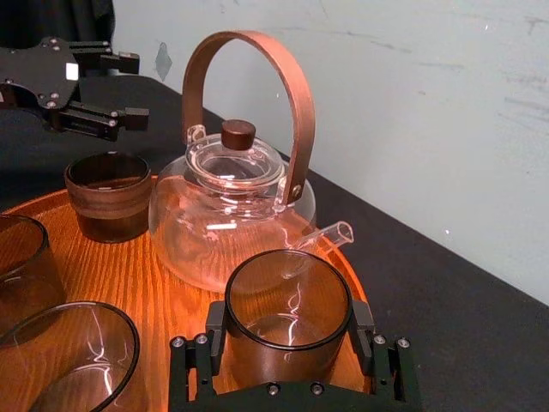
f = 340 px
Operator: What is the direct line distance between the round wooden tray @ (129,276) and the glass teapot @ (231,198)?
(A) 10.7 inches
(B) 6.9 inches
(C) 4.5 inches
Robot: C
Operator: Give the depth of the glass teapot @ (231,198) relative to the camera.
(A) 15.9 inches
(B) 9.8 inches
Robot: B
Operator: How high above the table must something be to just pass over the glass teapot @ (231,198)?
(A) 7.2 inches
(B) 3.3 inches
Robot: A
